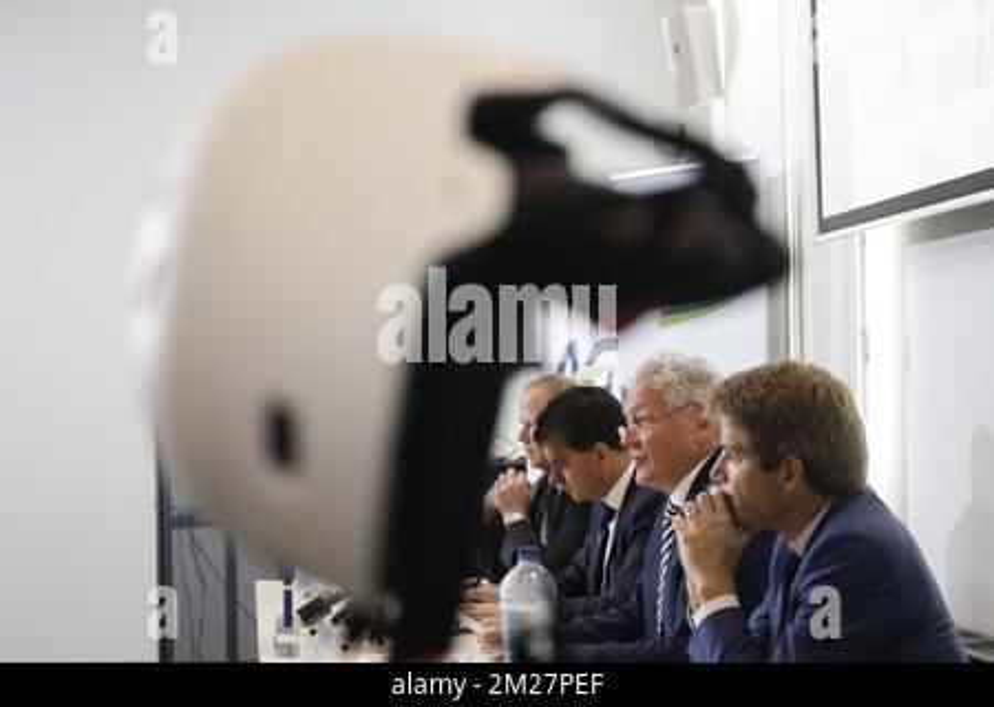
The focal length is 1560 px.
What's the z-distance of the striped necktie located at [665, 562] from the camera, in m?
About 3.36m.

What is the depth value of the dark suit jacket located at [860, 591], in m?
About 3.04m.

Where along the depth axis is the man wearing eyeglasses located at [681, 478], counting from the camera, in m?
About 3.36m.

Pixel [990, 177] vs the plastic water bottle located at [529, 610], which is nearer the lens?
Pixel [990, 177].

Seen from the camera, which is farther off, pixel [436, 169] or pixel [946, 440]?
Pixel [946, 440].

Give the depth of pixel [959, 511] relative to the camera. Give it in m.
About 3.27m.

